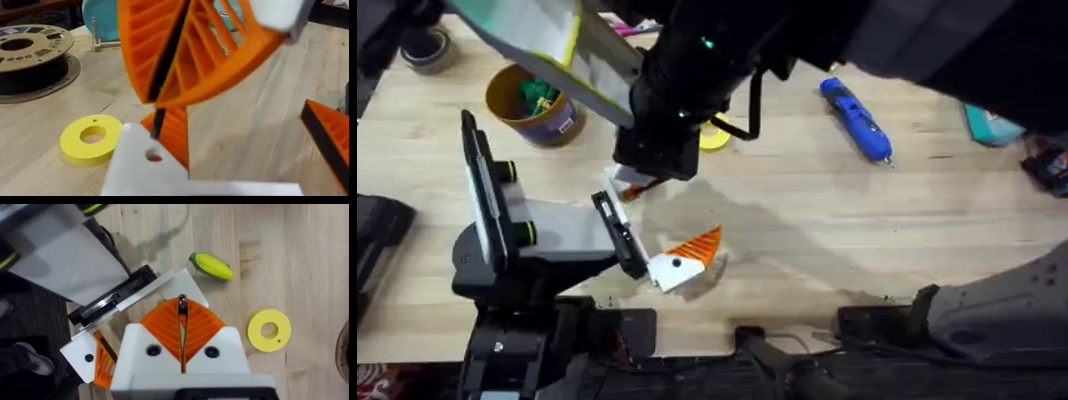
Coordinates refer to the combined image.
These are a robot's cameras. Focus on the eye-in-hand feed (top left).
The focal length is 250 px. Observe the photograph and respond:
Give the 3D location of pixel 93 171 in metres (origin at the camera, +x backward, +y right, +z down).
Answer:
(-0.338, -0.107, 0.097)

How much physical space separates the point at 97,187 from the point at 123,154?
0.24 meters

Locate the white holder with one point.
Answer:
(141, 178)

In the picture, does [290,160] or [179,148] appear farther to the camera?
[290,160]

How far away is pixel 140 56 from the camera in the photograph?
0.462 ft

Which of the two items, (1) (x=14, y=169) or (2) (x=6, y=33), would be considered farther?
(2) (x=6, y=33)

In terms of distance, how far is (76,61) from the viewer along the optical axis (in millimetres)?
563

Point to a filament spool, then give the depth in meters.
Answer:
[18,55], 0.446 meters

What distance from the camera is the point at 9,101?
44.5cm

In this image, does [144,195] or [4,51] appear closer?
[144,195]

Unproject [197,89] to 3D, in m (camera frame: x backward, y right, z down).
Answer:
(-0.123, 0.011, -0.004)

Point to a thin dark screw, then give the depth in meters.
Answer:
(157, 122), 0.108 meters

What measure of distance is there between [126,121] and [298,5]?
351 mm

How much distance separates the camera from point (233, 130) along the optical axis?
15.88 inches

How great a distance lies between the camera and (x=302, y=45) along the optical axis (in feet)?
2.23

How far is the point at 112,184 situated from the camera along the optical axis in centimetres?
9.1

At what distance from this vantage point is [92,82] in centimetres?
50.5

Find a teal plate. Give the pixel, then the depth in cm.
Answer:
(103, 10), 61.1 cm

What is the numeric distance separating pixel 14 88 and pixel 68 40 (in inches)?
5.13

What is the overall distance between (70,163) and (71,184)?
3.6cm

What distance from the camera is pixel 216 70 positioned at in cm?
11.8
